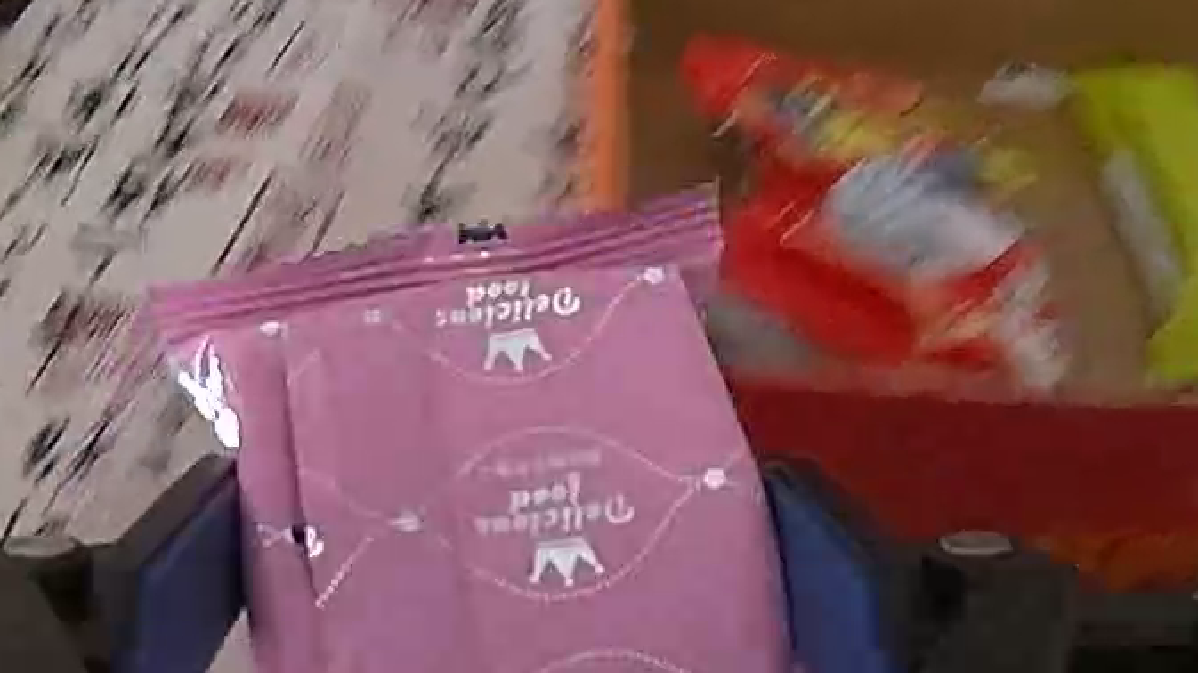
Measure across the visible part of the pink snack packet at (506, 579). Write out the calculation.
Physical size ≈ 5.3 cm
Opposite edges: (251, 631), (771, 526)
Apparent size = √((771 − 251)² + (631 − 526)²) = 530 px
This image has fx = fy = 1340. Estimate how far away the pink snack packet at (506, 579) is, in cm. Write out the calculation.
Depth = focal length × physical size / apparent size = 1340 × 5.3 / 530 = 13.4 cm
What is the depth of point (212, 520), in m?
0.12
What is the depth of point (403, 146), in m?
0.39
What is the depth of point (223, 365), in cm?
14.1
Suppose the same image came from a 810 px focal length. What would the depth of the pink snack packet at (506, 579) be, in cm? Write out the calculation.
Depth = focal length × physical size / apparent size = 810 × 5.3 / 530 = 8.1 cm
